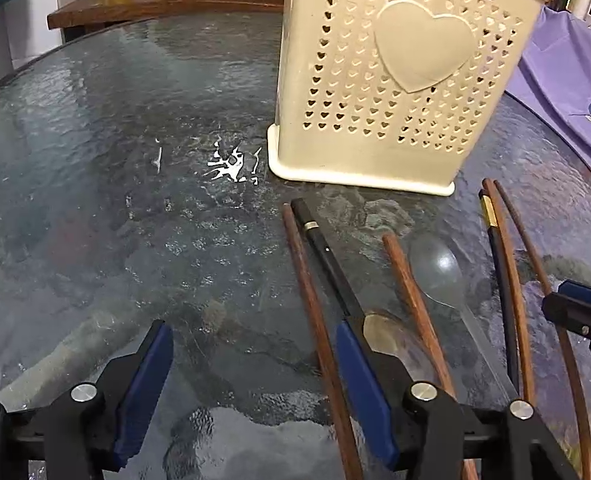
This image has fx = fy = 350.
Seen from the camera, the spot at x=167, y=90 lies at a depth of 27.7 centimeters.
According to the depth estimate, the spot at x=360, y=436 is 12.4 centimeters from the camera.
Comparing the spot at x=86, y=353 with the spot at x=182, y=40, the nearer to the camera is the spot at x=86, y=353.
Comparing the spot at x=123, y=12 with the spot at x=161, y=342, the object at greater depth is the spot at x=123, y=12.
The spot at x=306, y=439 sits 12.0 centimeters from the camera.
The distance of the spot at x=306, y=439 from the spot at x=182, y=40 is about 44.1 centimeters.
